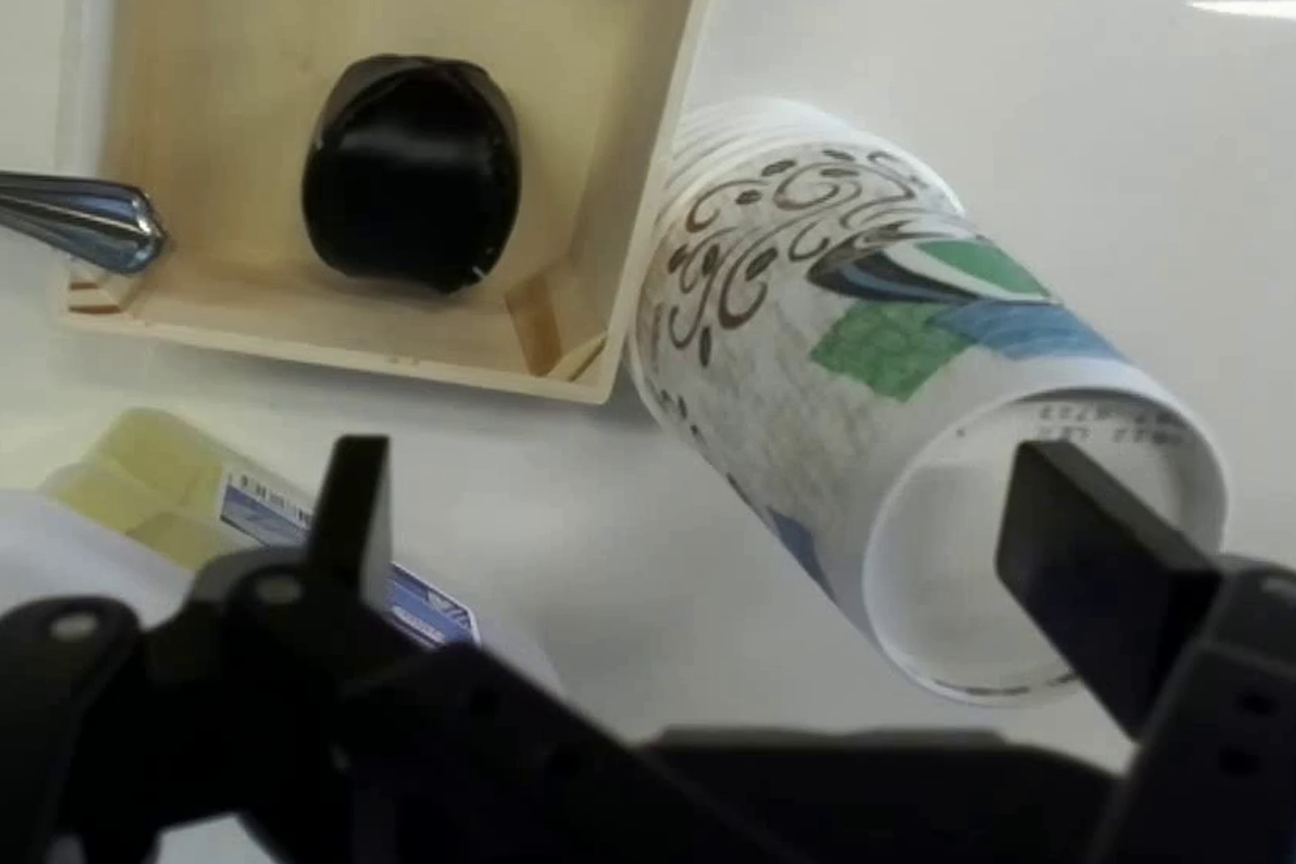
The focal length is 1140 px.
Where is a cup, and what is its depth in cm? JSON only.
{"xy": [853, 348], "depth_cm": 19.7}
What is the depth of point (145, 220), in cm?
24.1
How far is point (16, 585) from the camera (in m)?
0.21
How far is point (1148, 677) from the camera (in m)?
0.13
